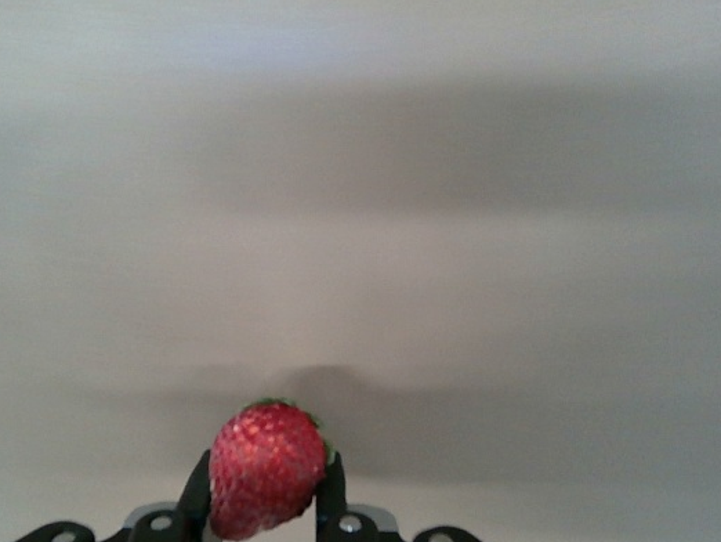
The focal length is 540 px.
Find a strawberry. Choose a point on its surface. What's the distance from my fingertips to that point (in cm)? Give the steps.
Where the fingertips would meet: pixel (273, 483), depth ≈ 16.4 cm
Strawberry: pixel (270, 452), depth ≈ 12.7 cm
Forward = object depth − fingertip depth = 12.7 − 16.4 = -3.7 cm
Right of the fingertips ≈ 0.2 cm
Down from the fingertips ≈ -2.1 cm
Total distance = √(forward² + right² + down²) = √((-3.7)² + 0.2² + (-2.1)²) = 4.3 cm
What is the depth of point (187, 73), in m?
0.14
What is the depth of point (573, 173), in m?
0.14
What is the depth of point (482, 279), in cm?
14.8
